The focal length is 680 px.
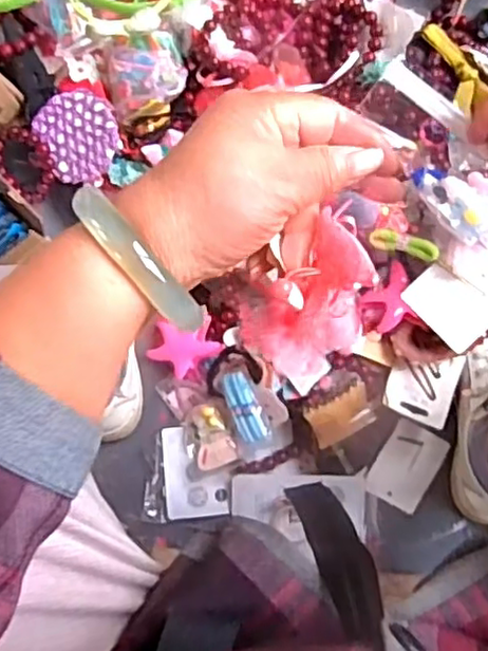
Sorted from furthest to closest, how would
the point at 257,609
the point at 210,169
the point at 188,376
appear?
1. the point at 188,376
2. the point at 257,609
3. the point at 210,169

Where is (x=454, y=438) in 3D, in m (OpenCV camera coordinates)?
(0.227, 0.119, 0.748)

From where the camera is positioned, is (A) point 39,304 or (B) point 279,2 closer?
(A) point 39,304

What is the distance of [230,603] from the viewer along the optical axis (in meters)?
0.354

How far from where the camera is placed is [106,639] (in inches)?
14.64

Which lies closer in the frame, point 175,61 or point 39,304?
point 39,304

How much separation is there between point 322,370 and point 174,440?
183 mm

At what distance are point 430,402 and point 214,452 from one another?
23.1cm

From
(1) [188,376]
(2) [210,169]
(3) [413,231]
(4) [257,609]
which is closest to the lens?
(2) [210,169]

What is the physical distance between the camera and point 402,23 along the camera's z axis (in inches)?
26.95

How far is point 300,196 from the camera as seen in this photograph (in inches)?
10.83

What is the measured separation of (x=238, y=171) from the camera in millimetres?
257

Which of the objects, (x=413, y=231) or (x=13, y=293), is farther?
(x=413, y=231)

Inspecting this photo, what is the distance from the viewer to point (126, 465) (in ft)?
2.491

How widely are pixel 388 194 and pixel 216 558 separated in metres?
0.208

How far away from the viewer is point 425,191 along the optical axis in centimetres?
64.0

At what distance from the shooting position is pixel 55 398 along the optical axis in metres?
0.267

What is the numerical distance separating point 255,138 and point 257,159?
0.034 feet

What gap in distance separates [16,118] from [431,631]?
68.1 centimetres

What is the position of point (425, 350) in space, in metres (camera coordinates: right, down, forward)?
(0.183, 0.023, 0.690)

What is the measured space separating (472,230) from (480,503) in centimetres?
28.6

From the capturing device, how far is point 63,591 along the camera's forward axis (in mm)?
364

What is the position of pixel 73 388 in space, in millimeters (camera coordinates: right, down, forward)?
(-66, 23, 271)
